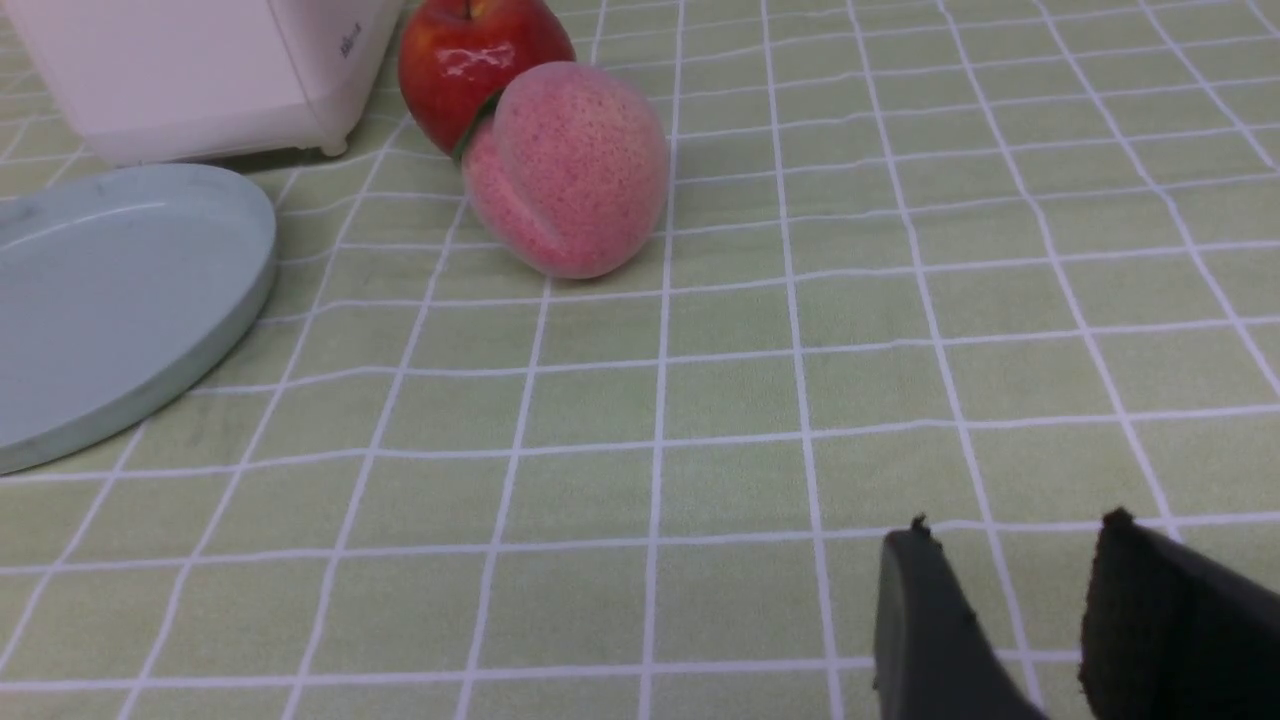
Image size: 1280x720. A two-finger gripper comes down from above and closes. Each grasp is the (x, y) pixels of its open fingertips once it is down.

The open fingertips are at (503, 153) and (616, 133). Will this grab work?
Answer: No

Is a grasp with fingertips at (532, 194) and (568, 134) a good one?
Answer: No

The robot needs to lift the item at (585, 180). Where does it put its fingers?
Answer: [[445, 169], [673, 154]]

